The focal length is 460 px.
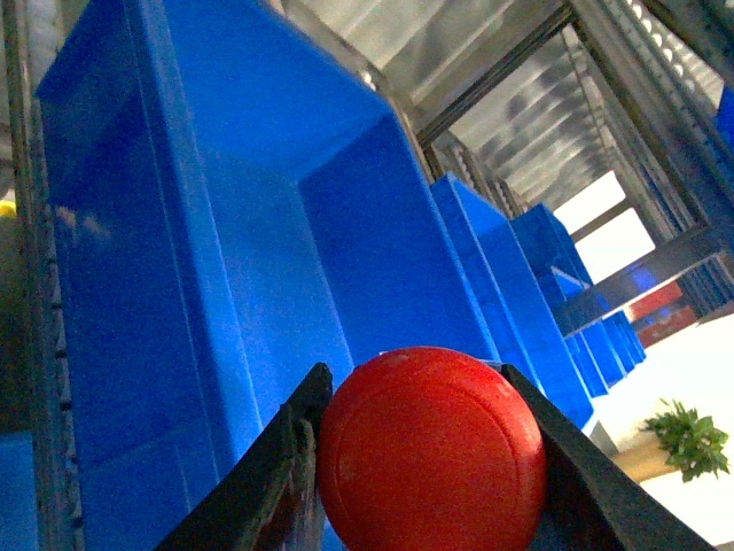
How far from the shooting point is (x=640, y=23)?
0.83 metres

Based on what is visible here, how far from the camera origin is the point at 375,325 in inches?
21.18

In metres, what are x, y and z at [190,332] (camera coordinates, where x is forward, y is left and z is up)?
(0.191, 0.073, -0.022)

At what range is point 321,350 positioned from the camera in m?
0.51

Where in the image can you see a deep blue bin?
(229,230)

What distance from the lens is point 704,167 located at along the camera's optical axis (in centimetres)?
79.6

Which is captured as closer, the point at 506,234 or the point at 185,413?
the point at 185,413

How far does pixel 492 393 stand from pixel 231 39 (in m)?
0.42

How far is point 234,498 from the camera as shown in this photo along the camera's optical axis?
6.4cm

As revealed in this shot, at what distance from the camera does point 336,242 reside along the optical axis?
57.9 centimetres

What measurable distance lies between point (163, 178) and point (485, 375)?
19.6cm

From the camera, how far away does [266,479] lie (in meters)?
0.07

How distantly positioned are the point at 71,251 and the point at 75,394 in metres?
0.10

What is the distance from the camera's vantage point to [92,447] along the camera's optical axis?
0.850ft

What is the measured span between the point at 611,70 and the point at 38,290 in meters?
1.07

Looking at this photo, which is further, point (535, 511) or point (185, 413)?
point (185, 413)

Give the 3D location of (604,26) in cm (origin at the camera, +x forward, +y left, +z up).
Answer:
(89.8, -47.4, 50.2)

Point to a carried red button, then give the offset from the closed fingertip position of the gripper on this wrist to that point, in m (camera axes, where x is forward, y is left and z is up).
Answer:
(429,455), offset (-0.032, -0.001, -0.005)

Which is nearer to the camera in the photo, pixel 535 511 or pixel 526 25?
pixel 535 511
